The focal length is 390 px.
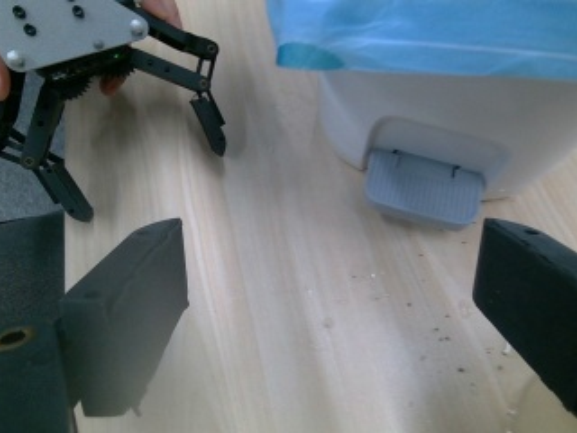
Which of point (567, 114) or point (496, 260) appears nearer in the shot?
point (496, 260)

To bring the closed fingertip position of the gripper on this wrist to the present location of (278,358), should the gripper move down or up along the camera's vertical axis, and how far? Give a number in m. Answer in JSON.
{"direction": "down", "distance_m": 0.074}

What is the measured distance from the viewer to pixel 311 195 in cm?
26.7

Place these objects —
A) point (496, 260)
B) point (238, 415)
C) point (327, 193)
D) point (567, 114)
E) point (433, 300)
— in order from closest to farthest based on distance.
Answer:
point (496, 260)
point (567, 114)
point (238, 415)
point (433, 300)
point (327, 193)

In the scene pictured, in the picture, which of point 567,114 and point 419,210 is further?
point 419,210

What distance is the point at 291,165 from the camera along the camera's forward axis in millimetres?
278

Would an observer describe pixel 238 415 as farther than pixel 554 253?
Yes

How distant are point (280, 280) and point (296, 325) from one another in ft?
0.096

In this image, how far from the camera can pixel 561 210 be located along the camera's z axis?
0.255 meters

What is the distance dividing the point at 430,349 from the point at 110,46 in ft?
0.764

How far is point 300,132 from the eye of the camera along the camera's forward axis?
29.0cm

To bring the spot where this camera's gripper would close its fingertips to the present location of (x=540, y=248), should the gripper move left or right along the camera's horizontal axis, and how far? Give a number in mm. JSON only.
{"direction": "right", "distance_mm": 42}

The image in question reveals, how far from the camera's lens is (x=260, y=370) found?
0.724ft

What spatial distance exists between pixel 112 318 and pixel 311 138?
0.238m

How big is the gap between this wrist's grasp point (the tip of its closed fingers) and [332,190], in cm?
15.9

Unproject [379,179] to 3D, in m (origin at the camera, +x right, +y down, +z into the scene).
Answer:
(0.055, -0.022, 0.236)

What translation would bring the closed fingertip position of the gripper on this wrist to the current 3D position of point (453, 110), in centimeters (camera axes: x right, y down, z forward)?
(6.9, -5.7, 7.5)

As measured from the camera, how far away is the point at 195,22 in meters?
0.345

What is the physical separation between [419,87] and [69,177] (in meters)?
0.217

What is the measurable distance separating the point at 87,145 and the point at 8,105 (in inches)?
3.00

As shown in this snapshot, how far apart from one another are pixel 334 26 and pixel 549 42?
56 mm

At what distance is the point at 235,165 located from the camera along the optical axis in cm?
28.0

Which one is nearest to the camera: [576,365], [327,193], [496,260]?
[576,365]

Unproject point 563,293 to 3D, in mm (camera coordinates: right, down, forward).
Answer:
(51, 14, 71)

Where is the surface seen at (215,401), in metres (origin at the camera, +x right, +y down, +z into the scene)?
(-0.040, 0.101, 0.215)

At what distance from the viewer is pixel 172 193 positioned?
0.272 meters

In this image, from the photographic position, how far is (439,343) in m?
0.222
